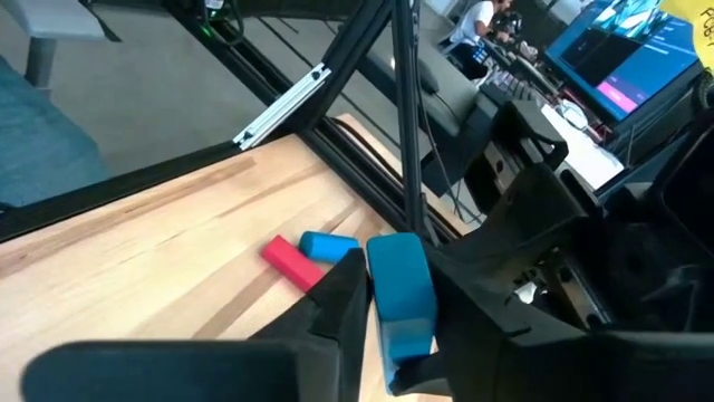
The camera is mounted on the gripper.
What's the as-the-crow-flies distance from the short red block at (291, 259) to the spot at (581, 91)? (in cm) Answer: 81.2 cm
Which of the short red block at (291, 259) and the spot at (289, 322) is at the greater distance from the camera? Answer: the short red block at (291, 259)
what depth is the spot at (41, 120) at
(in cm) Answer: 48.4 cm
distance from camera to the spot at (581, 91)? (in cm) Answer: 83.3 cm
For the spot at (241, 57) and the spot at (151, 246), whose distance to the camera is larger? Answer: the spot at (241, 57)
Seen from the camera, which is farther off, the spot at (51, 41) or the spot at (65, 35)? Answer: the spot at (51, 41)
